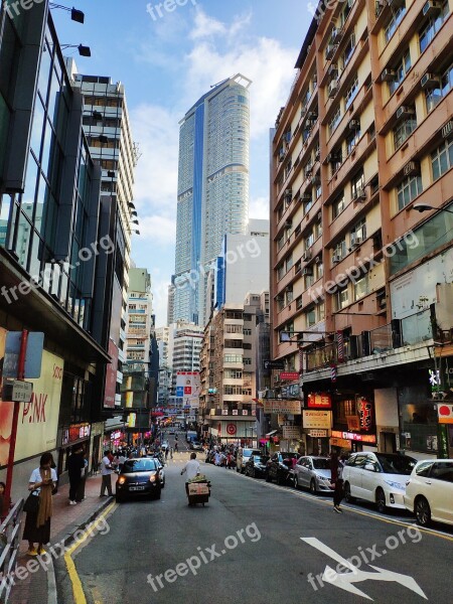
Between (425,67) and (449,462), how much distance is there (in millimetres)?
18709

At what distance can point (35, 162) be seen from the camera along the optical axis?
1634 centimetres

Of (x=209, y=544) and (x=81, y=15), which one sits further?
(x=81, y=15)

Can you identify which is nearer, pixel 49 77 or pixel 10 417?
pixel 10 417

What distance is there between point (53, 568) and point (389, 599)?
4.91 meters

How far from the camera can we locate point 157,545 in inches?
367

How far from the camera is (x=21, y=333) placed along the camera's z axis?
6.63 m

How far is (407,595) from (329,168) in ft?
108

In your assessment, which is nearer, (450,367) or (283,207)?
(450,367)

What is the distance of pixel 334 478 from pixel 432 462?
135 inches

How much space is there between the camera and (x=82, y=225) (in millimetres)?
26453

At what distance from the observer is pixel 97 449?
36.4 m

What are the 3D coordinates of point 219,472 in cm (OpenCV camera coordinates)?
(-48, 1258, 3644)

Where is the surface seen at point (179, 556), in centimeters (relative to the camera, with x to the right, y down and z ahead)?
(-79, 430, 837)

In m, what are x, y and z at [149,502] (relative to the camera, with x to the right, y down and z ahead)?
(-2.65, 6.91, 17.02)

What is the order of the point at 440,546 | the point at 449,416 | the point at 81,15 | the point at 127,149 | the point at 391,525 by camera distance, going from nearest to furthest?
1. the point at 440,546
2. the point at 391,525
3. the point at 449,416
4. the point at 81,15
5. the point at 127,149

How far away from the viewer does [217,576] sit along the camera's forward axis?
7109 millimetres

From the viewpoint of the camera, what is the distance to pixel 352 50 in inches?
1262

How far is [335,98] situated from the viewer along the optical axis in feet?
113

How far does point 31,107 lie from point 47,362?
30.5 feet

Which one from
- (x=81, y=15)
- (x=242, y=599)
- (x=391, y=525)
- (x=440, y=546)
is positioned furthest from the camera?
(x=81, y=15)

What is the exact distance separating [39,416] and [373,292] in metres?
17.8

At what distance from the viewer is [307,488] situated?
22.1 metres
